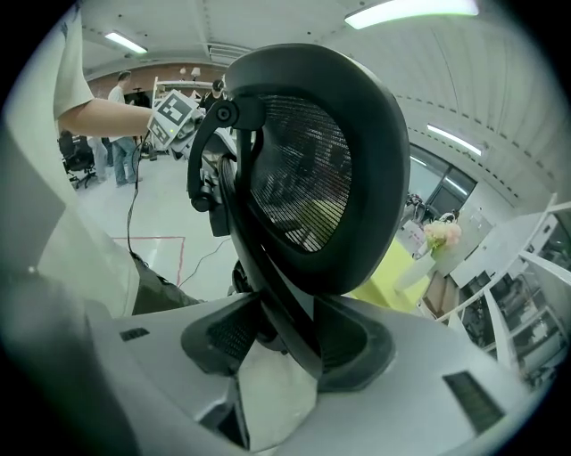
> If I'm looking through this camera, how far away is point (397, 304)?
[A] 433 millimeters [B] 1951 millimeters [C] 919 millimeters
A
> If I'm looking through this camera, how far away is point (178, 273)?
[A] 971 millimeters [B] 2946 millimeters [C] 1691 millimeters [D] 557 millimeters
A
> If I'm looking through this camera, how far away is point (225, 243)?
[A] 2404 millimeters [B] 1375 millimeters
B
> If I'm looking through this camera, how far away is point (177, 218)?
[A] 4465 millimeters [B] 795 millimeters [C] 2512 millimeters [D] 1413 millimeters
D
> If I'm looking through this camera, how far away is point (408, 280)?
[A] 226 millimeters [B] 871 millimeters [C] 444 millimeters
C
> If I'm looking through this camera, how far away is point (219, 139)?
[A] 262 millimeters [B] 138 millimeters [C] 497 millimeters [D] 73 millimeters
A
